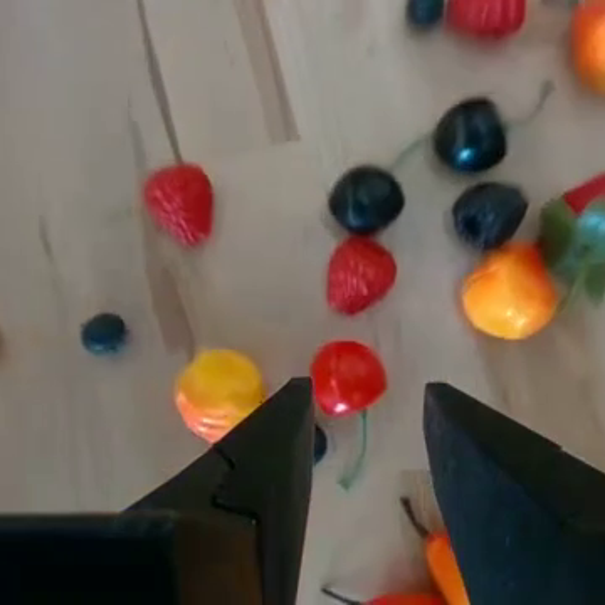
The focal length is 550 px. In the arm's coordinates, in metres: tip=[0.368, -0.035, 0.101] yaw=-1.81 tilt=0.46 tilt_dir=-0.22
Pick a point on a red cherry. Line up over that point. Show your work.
Red cherry: pixel (347, 377)
Going straight down, the gripper lands at: (354, 388)
Error right in the picture ≈ -0.002 m
Error up in the picture ≈ 0.005 m
Picture right, in the arm's axes = (cos(yaw), sin(yaw)) = (cos(-1.81), sin(-1.81)) = (-0.237, -0.972)
Picture up, in the arm's axes = (-sin(yaw), cos(yaw)) = (0.972, -0.237)
Move = error right · picture right + error up · picture up = -0.002 · (-0.237, -0.972) + 0.005 · (0.972, -0.237) = (0.005, 0.001) m
Target = tip + move = (0.368, -0.035) + (0.005, 0.001) = (0.373, -0.034) m
Length of the move = √(0.005² + 0.001²) = 0.005 m
Already lined up (within 0.02 m)? 0.005 < 0.02, so yes
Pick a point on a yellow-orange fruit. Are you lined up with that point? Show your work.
Yellow-orange fruit: pixel (219, 390)
Going straight down, the gripper lands at: (354, 388)
Error right in the picture ≈ -0.043 m
Error up in the picture ≈ 0.001 m
Picture right, in the arm's axes = (cos(yaw), sin(yaw)) = (cos(-1.81), sin(-1.81)) = (-0.237, -0.972)
Picture up, in the arm's axes = (-sin(yaw), cos(yaw)) = (0.972, -0.237)
Move = error right · picture right + error up · picture up = -0.043 · (-0.237, -0.972) + 0.001 · (0.972, -0.237) = (0.011, 0.042) m
Target = tip + move = (0.368, -0.035) + (0.011, 0.042) = (0.379, 0.007) m
Length of the move = √(0.011² + 0.042²) = 0.043 m
Lined up (within 0.02 m)? 0.043 ≥ 0.02, so no
